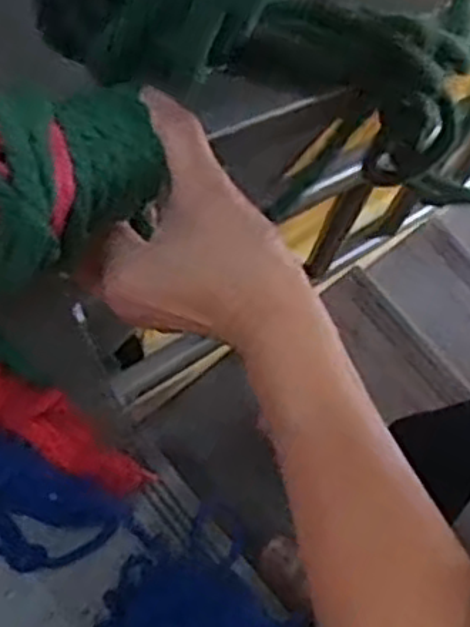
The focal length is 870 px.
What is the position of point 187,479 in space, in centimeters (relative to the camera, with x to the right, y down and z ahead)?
(-6.6, 22.8, 119.2)

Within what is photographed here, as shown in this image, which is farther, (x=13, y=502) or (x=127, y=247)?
(x=13, y=502)

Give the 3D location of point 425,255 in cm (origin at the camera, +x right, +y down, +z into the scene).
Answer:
(38.2, -11.6, 182.2)

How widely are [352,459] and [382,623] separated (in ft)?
0.229

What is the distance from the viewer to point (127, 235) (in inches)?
16.57

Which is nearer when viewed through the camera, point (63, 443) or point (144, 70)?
point (144, 70)

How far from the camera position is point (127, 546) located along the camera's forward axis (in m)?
1.112

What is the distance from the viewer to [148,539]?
3.672ft

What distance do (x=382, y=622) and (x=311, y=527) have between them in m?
0.046

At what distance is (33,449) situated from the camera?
111.1 cm

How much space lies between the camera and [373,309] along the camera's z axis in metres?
1.604

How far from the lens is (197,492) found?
1.188m

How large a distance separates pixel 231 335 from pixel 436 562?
0.433 feet

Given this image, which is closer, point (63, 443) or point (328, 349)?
point (328, 349)

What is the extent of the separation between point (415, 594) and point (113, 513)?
81.9cm

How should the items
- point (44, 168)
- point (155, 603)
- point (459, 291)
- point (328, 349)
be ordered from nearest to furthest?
point (44, 168), point (328, 349), point (155, 603), point (459, 291)

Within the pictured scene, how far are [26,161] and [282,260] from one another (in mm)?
128

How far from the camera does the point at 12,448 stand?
43.82 inches

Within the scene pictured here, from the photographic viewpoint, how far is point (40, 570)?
1.113m

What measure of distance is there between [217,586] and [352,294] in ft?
2.134

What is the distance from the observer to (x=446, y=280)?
181.0cm

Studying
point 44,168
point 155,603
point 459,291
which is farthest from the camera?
point 459,291

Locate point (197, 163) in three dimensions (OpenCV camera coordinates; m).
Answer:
(-0.017, -0.067, 0.395)
